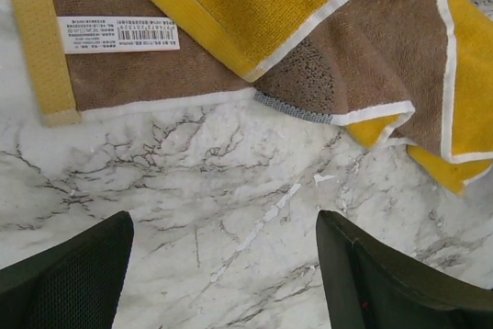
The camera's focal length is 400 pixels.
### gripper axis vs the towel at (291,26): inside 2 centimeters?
Nope

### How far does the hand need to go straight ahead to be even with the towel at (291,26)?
3.5 inches

